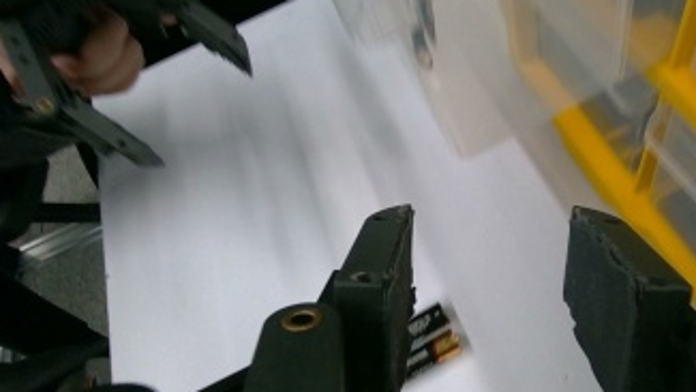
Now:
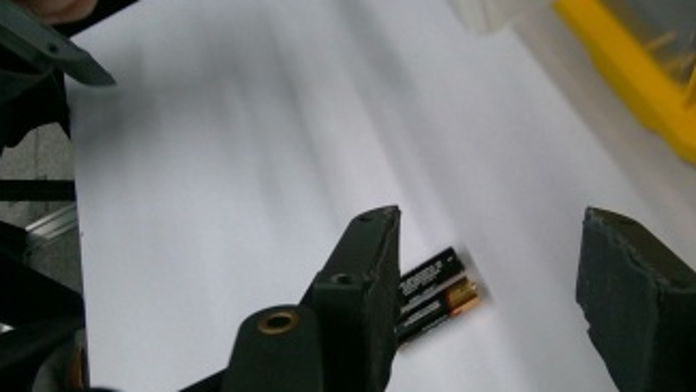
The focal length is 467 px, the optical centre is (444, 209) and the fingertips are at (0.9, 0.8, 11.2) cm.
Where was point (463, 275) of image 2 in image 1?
[448, 327]
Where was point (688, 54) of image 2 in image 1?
[637, 147]
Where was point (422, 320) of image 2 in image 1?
[413, 366]
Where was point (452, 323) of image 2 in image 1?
[437, 369]
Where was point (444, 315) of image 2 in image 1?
[431, 362]
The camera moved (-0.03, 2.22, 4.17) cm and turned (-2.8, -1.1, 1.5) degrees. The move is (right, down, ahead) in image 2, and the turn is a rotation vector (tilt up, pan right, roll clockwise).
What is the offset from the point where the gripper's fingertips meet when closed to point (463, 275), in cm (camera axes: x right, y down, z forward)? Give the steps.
In image 1: (448, 327)
Lens distortion: small
Corrected for the turn = (448, 327) rotated by (2.8, 1.1, -1.5) degrees = (460, 303)
Parallax in y = 303 - 275 = 28 px
Pixels from centre = 303 - 209 = 94 px
Depth = (focal length * move down - pixels from centre * move ahead) / parallax = (467 * 2.22 - 94 * 4.17) / 28 = (1036.74 - 391.98) / 28 = 644.76 / 28 = 23.0 cm
Right of the camera = (x - centre x) * depth / focal length = (463 - 444) * 23.0 / 467 = 0.9 cm
Down from the camera = (y - centre y) * depth / focal length = (275 - 209) * 23.0 / 467 = 3.3 cm
From the fingertips = (right, down, depth) - fingertips = (0.9, 3.3, 23.0) - (0.9, 0.8, 11.2) = (0.0, 2.5, 11.8) cm
Between the fingers? no
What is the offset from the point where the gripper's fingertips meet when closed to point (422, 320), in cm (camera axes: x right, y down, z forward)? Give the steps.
In image 1: (413, 366)
Lens distortion: small, but the parallax is too slight for a reliable depth
Depth: about 21.5 cm
Right of the camera = (x - centre x) * depth / focal length = (422 - 444) * 21.5 / 467 = -1.0 cm
Down from the camera = (y - centre y) * depth / focal length = (320 - 209) * 21.5 / 467 = 5.1 cm
From the fingertips = (right, down, depth) - fingertips = (-1.0, 5.1, 21.5) - (0.9, 0.8, 11.2) = (-1.9, 4.3, 10.3) cm
Between the fingers? no
